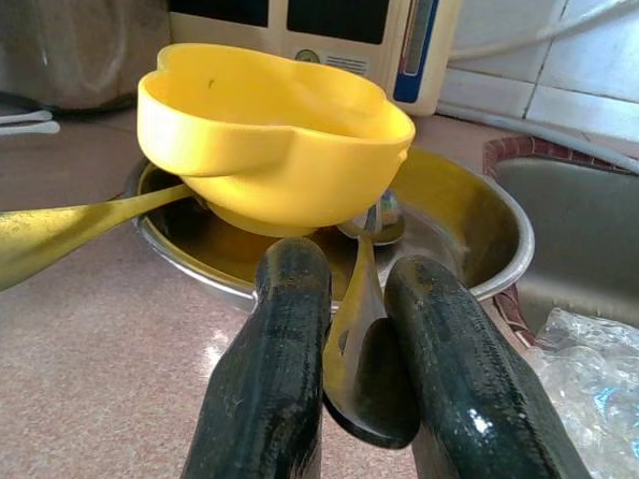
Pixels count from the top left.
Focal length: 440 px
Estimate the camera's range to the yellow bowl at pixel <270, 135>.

139 mm

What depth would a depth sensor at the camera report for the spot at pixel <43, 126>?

236 mm

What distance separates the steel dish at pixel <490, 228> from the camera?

196 mm

